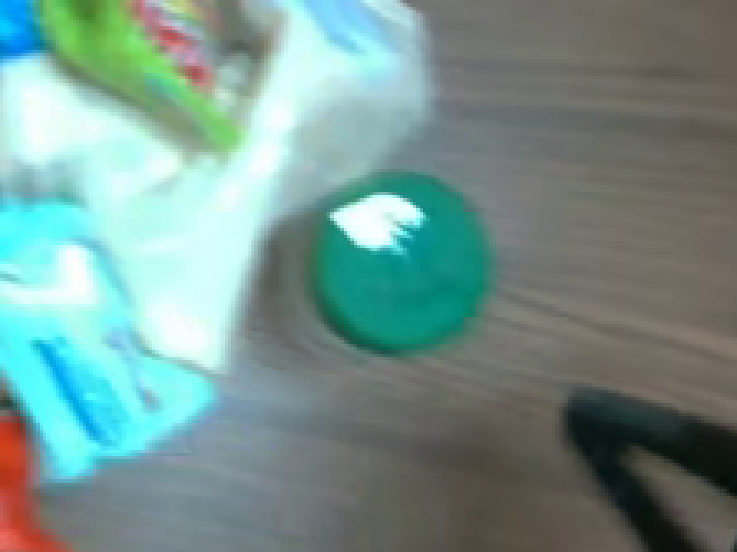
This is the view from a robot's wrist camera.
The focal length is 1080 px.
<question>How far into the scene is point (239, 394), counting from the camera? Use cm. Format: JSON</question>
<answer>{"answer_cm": 46.0}</answer>
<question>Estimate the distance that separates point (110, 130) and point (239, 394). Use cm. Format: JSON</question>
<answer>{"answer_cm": 12.5}</answer>
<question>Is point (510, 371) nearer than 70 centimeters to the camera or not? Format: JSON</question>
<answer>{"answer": true}</answer>
